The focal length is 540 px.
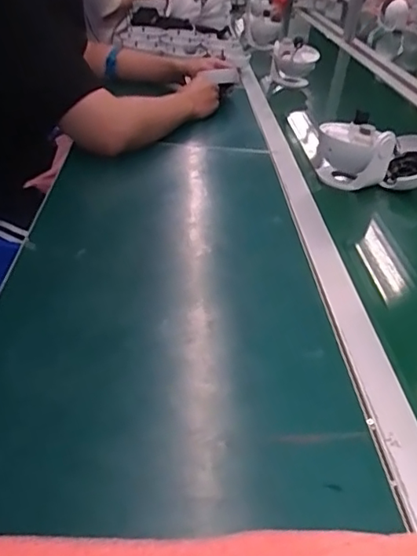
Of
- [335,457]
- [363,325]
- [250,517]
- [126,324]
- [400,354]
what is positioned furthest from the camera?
[400,354]

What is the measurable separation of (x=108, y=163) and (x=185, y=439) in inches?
22.27

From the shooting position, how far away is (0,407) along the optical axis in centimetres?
43.8

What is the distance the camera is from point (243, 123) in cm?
112.7

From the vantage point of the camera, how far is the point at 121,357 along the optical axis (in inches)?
20.61

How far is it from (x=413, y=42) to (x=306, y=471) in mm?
2550

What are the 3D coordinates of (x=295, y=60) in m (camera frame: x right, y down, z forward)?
(0.214, -0.535, 1.361)

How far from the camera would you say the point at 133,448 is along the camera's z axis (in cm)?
42.4

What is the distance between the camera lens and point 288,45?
1393mm

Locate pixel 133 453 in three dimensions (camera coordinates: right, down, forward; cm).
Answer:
(-5.8, 13.7, 42.0)

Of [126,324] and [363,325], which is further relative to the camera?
[363,325]

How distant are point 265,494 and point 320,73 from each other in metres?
2.017

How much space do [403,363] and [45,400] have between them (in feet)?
3.524

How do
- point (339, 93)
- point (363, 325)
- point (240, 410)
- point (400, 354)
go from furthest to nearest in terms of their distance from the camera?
point (339, 93) → point (400, 354) → point (363, 325) → point (240, 410)

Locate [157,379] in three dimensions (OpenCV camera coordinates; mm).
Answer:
(-48, 95, 502)

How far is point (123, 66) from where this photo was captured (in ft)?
4.189

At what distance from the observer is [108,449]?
0.418 m

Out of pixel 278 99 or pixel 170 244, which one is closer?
pixel 170 244

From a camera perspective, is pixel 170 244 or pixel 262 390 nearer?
pixel 262 390

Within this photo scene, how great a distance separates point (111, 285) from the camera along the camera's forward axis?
593 mm

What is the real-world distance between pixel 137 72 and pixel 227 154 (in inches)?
19.52

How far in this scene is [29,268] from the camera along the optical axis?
60.5 centimetres

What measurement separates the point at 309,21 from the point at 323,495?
2.462m
